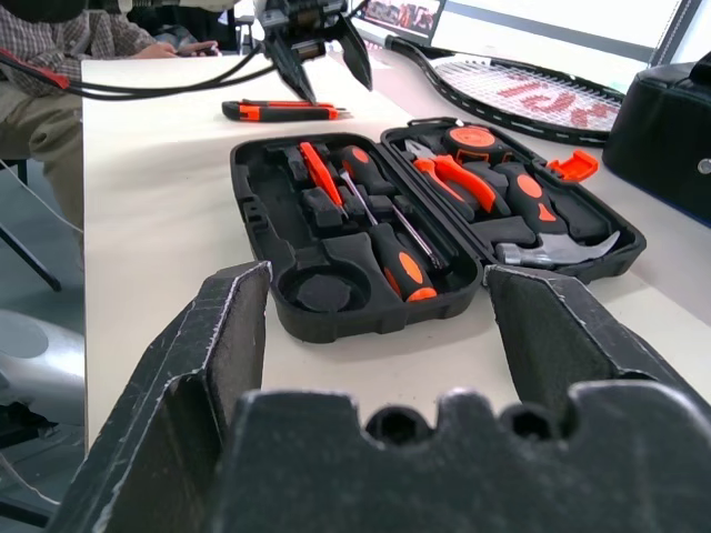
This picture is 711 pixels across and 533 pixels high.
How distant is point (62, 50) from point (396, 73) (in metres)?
0.85

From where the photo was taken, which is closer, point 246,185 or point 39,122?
point 246,185

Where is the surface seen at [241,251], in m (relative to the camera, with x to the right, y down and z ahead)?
(-0.081, -0.006, 0.327)

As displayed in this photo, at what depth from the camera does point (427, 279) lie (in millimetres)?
281

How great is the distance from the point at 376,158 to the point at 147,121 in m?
0.28

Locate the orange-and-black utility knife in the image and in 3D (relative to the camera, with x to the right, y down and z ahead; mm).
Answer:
(283, 110), at (-80, -180, 528)

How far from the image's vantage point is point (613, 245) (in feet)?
1.09

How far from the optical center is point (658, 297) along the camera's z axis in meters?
0.32

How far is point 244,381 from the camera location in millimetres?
75

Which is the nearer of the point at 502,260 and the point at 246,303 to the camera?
the point at 246,303

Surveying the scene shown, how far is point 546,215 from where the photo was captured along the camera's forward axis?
344mm

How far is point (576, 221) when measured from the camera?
1.151 feet

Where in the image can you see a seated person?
(56, 67)

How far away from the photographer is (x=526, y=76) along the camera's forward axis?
731mm

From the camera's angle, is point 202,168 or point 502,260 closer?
point 502,260

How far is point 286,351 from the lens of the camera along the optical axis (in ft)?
0.85

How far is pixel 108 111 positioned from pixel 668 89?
0.60m

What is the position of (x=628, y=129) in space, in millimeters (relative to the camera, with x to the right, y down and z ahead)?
(291, -137, 458)

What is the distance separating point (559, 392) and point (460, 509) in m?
0.04
